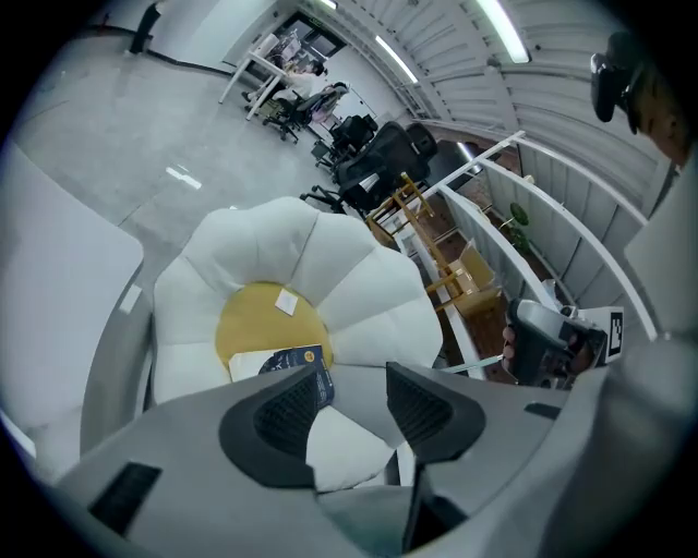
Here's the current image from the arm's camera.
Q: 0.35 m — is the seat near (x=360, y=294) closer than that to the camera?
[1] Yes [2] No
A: 2
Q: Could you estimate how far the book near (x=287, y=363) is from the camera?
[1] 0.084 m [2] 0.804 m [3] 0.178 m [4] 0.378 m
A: 4
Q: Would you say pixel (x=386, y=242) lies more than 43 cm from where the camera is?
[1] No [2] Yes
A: 2
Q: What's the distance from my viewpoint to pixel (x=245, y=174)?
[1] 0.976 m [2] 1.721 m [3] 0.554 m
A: 1
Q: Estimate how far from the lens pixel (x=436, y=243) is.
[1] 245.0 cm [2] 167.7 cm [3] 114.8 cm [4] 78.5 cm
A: 2
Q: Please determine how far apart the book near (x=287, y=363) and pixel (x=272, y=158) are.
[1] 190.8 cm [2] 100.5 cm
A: 1
